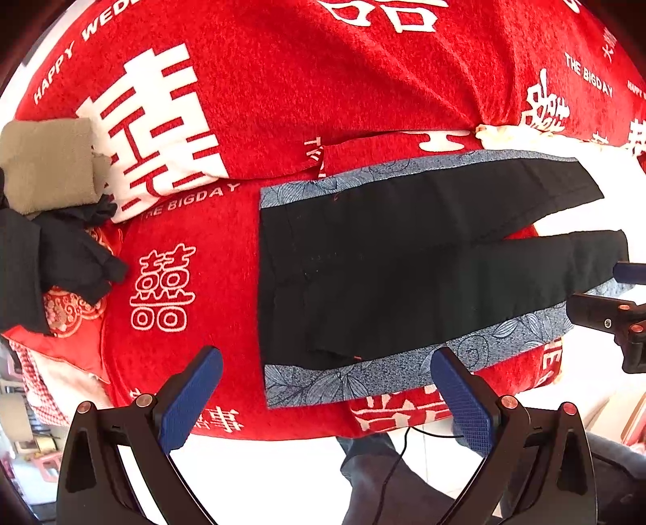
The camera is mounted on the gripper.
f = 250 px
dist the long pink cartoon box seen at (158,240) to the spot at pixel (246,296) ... long pink cartoon box not visible
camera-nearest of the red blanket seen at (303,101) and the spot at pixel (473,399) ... the spot at pixel (473,399)
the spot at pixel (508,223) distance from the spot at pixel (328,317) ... 33.9 centimetres
